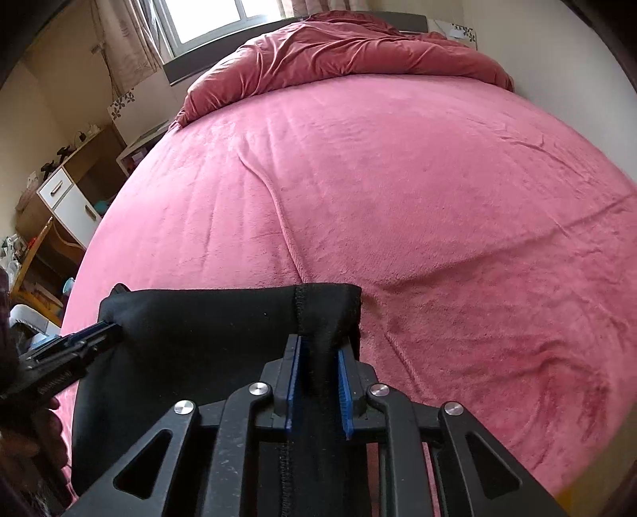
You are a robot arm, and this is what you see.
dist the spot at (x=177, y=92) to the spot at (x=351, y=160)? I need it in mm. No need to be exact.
1749

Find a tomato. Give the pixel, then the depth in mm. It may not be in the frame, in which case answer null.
null

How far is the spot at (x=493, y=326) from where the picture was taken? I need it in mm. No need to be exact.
167

